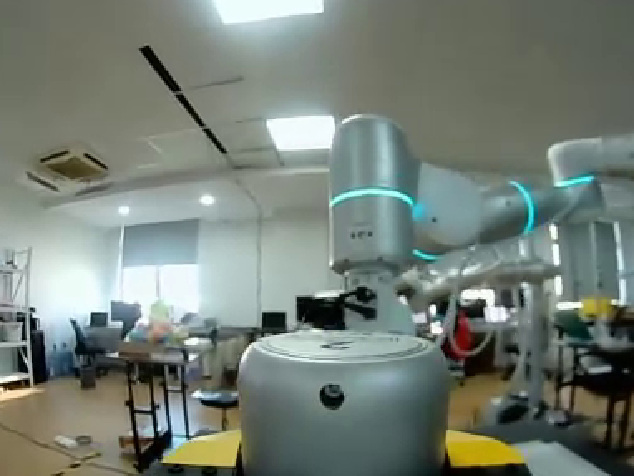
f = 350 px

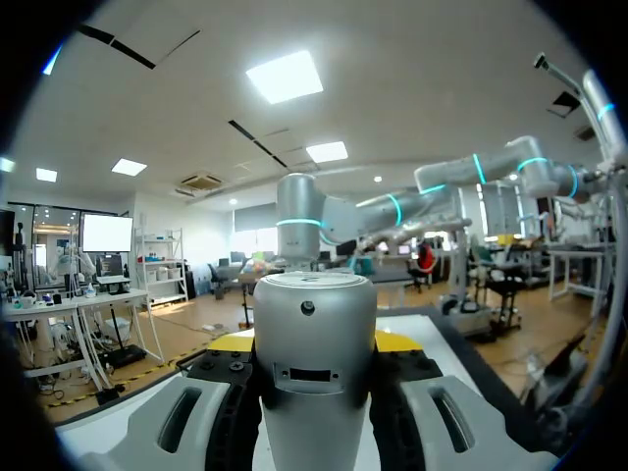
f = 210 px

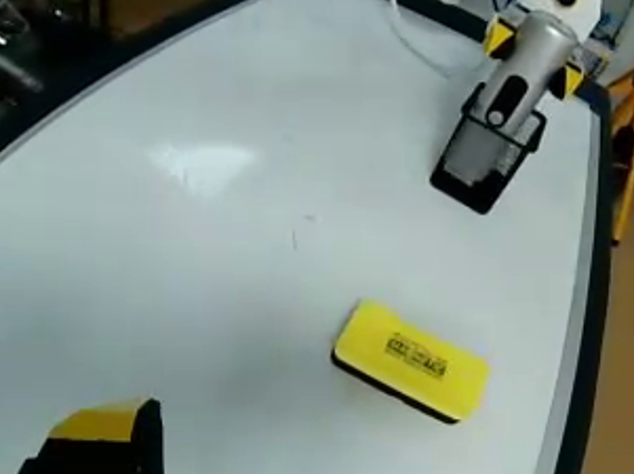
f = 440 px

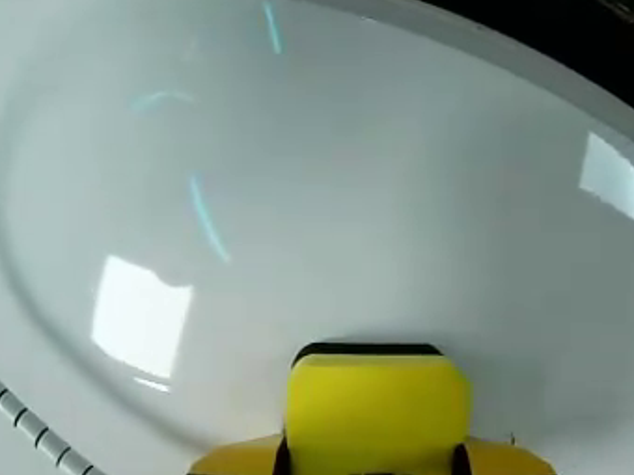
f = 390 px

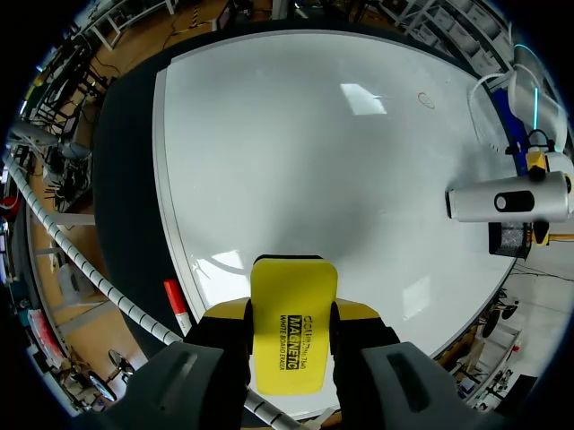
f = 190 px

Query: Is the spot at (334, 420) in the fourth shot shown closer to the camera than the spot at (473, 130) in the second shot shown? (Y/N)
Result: Y
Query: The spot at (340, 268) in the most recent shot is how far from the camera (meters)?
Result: around 0.2 m
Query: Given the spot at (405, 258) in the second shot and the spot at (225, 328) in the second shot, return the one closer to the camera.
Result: the spot at (225, 328) in the second shot
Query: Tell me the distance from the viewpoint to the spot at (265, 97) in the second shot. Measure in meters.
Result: around 1.8 m
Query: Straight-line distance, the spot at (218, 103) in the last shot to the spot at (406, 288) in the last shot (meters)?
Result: around 0.3 m
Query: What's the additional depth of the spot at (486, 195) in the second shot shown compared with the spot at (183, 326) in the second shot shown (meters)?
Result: around 1.5 m
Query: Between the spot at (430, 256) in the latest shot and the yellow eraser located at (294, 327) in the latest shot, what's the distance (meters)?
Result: around 0.2 m
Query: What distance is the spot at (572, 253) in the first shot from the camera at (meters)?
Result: around 4.3 m
